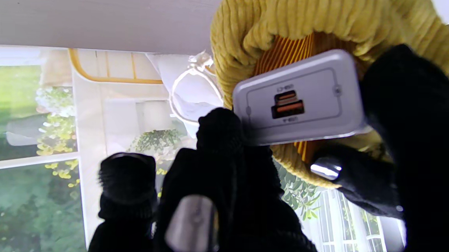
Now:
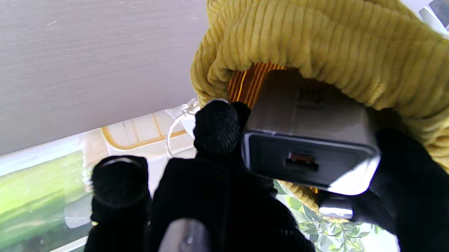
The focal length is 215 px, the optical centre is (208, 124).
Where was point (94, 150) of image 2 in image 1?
[55, 71]
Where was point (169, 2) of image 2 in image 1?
out of view
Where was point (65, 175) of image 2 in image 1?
[16, 88]
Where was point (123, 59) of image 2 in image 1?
out of view
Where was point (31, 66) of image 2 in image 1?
out of view
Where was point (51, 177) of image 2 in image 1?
out of view
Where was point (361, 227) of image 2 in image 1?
hidden
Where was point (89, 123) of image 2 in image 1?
[57, 38]
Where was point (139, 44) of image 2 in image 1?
out of view
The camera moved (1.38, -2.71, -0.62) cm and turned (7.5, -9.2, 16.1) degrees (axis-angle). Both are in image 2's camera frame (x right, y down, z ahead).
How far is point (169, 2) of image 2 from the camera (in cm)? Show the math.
In image 1: out of view, so can't triangulate
Depth ≈ 25.3 cm
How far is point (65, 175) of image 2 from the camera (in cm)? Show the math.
In image 1: (16, 88)
Lens distortion: small
Without the rotation = (16, 88) rotated by (-7.5, 9.2, -16.1) degrees = (72, 162)
Parallax in y = 162 - 175 = -13 px
Pixels from centre = 162 - 124 = 38 px
Depth = (focal length · move down - pixels from centre · move ahead) / parallax = (215 · (-2.71) - 38 · (-0.62)) / (-13) = (-582.65 - (-23.56)) / (-13) = -559.09 / (-13) = 43.0 cm
